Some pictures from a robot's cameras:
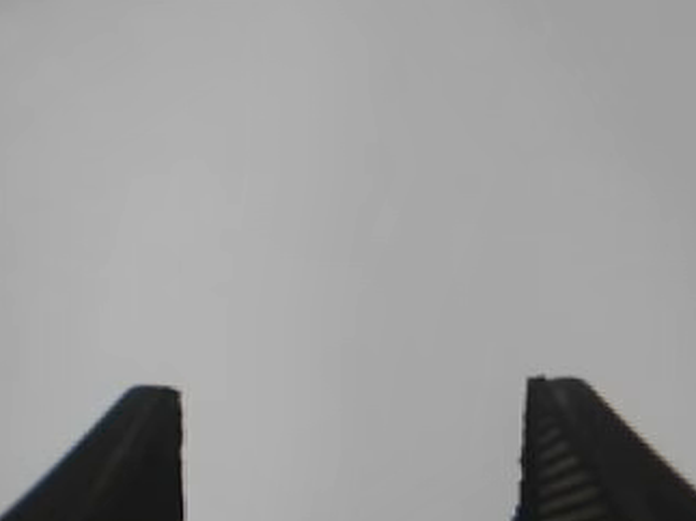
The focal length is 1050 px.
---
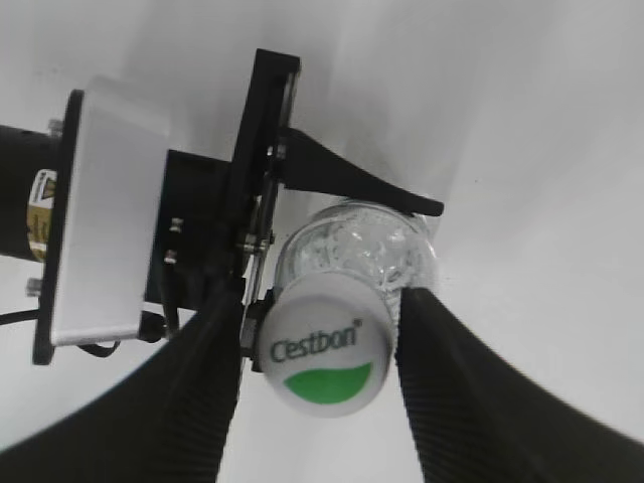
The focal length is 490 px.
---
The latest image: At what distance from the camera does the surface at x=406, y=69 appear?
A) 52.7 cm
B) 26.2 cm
B
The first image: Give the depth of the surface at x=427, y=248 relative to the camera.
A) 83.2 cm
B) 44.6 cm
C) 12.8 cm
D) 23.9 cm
B
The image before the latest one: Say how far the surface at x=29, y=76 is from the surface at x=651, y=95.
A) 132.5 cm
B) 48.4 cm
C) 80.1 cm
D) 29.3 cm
D
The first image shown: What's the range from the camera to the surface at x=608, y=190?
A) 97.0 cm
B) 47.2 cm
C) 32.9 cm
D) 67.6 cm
B
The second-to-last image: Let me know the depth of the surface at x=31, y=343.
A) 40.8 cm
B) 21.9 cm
A
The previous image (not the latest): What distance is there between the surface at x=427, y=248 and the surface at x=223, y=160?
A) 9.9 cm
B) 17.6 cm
A
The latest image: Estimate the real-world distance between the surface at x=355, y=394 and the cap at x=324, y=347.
1.3 cm
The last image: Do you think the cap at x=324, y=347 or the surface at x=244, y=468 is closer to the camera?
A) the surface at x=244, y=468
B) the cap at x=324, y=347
B
